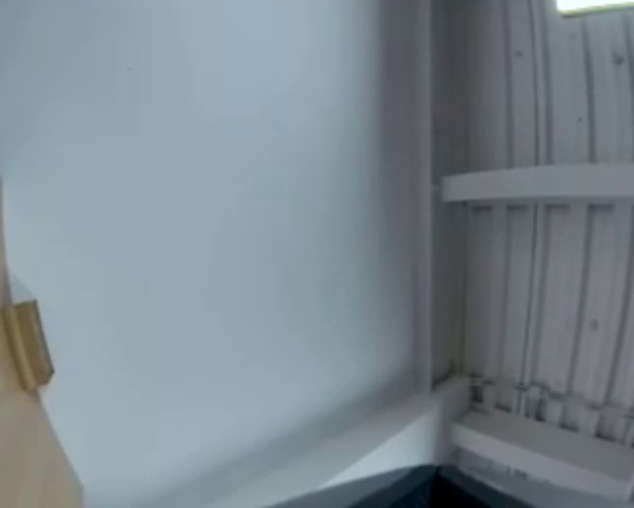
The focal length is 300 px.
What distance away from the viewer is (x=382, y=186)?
149.4cm

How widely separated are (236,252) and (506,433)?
1.709 m

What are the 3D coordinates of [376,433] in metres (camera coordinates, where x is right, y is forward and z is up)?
(0.248, 1.285, -0.883)

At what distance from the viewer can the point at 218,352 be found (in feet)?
3.555

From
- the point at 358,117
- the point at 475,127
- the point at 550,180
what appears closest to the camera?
the point at 550,180

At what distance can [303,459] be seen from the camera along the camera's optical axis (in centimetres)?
118.7

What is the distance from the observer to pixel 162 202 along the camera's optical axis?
39.65 inches

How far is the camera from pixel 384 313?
1507 mm

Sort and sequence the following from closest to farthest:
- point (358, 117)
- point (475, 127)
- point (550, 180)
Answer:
point (550, 180), point (358, 117), point (475, 127)

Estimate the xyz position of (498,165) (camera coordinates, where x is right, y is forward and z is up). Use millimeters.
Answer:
(992, 1509, 563)

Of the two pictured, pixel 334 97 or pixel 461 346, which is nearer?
pixel 334 97

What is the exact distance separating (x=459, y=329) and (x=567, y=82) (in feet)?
5.256

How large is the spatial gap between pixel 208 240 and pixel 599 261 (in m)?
1.719

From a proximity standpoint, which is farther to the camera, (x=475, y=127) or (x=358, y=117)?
(x=475, y=127)

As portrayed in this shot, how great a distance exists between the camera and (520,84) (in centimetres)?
137.7

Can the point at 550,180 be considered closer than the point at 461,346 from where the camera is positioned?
Yes

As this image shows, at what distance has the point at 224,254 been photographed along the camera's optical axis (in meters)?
1.110

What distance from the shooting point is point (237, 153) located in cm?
113.3

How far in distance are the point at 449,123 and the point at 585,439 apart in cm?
203.1

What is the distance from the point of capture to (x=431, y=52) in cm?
148.4

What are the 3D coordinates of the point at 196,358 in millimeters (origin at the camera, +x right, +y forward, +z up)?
(-439, 1043, -346)

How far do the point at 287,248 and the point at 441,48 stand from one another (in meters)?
1.445

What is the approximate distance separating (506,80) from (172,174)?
173.7 centimetres
